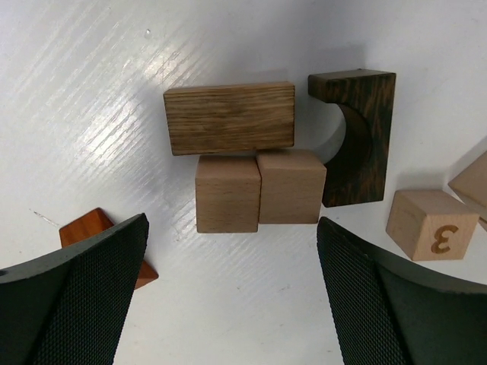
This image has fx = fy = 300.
<question>Which direction should the pale block @ (293, 174) be nudged, right or left, to bring it sideways toward the brown oblong block @ (90, 224) in the picture?</question>
<answer>Left.</answer>
<question>If you average the pixel positions of the pale block @ (293, 174) and the brown oblong block @ (90, 224), is the result to the left or right of the brown oblong block @ (90, 224)?</question>
<answer>Right.</answer>
